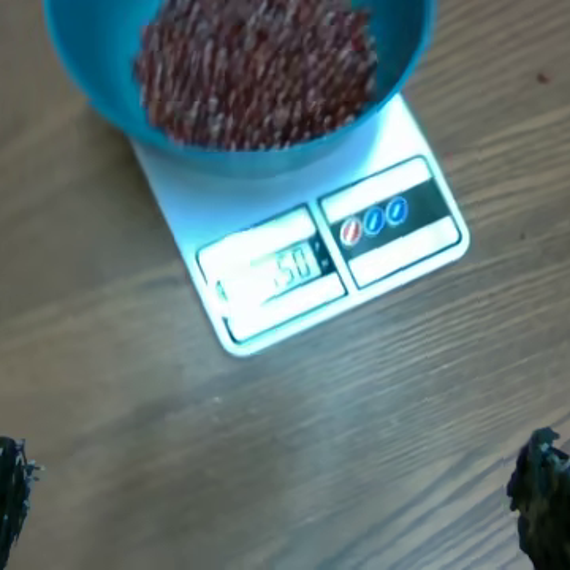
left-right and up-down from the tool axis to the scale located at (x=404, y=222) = Right 7.1 cm, down 2.3 cm.
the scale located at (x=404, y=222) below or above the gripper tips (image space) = Above.
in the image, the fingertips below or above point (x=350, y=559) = Above.
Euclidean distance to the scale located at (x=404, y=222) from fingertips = 21.8 cm.
